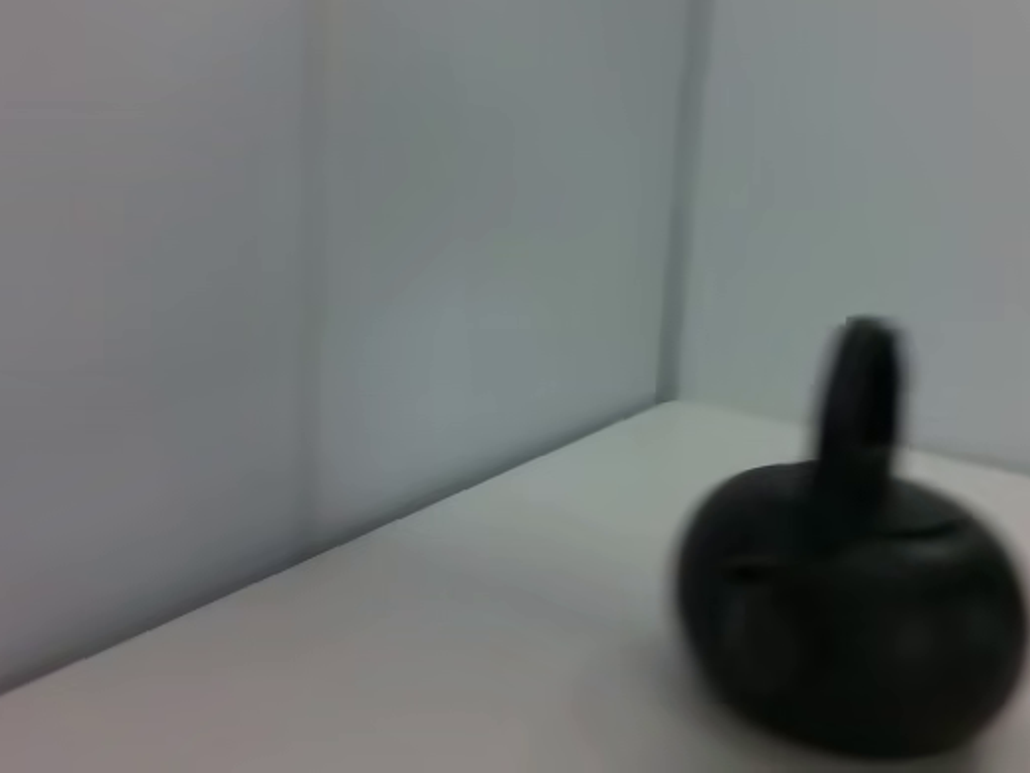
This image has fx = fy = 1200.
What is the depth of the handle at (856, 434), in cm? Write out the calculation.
Real size ≈ 8.5 cm
Edge pixels: (844, 540), (871, 320)
Apparent size = √((871 − 844)² + (540 − 320)²) = 222 px
Distance = focal length × real size ÷ apparent size = 1200 × 8.5 ÷ 222 = 45.9 cm
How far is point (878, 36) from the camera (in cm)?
78.6
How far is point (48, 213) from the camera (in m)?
0.440
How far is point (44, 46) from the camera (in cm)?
42.6
